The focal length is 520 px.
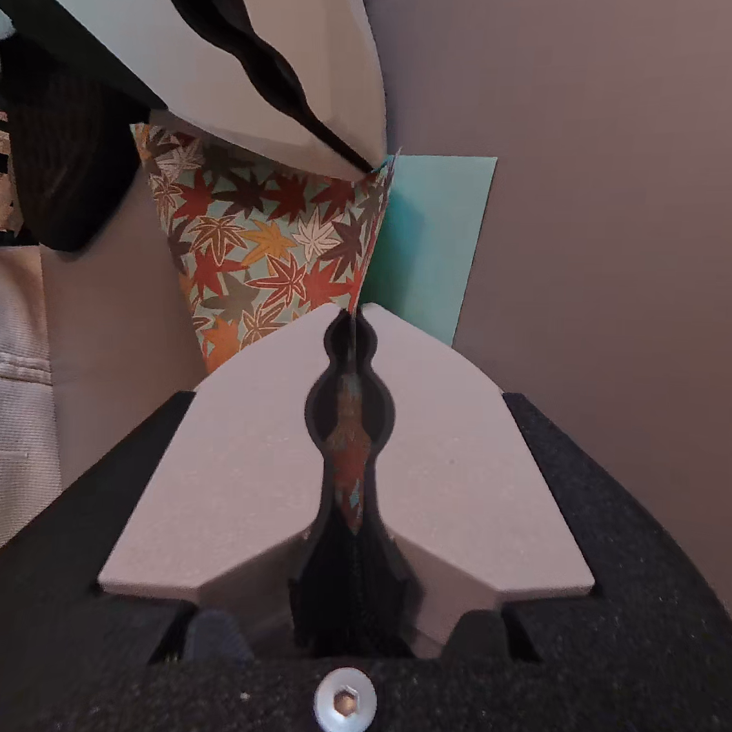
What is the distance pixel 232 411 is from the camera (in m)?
0.091

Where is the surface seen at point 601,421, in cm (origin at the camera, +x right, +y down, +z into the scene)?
(4.8, 1.1, 10.8)

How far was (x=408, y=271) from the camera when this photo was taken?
5.45 inches

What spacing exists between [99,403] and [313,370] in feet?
0.662

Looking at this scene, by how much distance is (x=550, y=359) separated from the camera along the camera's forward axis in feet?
0.377

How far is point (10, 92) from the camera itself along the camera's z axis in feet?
0.956

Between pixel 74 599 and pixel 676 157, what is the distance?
4.78 inches

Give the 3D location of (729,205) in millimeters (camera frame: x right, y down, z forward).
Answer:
(65, -29, 94)

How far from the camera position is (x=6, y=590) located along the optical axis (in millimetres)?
63

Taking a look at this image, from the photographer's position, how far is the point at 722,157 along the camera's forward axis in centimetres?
9.4

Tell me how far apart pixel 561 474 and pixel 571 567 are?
16 mm

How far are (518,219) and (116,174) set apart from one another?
0.647 ft

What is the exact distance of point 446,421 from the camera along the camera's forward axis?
0.090 m

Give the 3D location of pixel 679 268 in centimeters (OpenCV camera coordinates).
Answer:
(5.9, -1.9, 9.9)

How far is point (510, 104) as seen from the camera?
0.393 feet

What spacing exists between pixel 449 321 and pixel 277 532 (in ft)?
0.249

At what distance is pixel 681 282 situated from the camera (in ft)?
0.324
